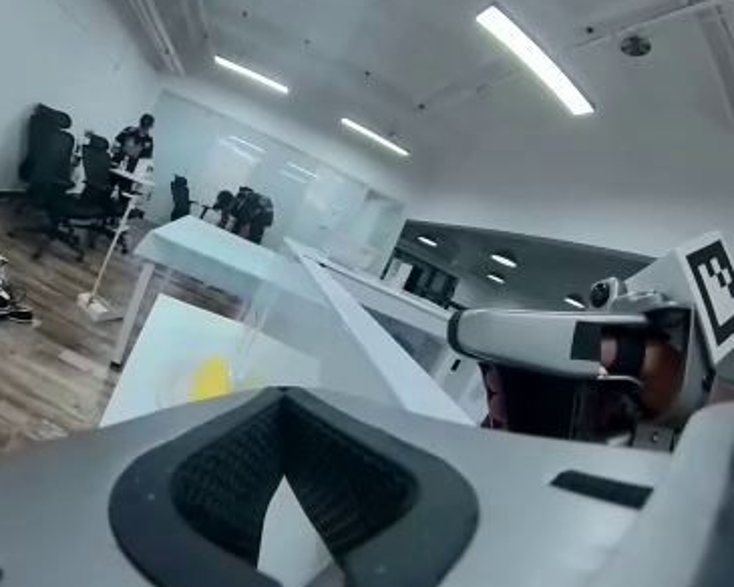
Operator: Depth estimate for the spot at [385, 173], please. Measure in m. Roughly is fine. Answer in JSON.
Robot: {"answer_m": 5.49}
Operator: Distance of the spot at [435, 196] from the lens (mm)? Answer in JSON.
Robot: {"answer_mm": 5474}
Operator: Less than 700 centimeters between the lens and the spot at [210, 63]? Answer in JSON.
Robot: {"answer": true}
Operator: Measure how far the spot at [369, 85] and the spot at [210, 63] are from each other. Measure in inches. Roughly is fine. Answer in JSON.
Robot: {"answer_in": 114}
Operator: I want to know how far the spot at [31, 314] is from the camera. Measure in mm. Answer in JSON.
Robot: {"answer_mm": 1001}
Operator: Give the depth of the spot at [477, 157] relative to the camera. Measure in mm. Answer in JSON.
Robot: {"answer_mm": 4776}
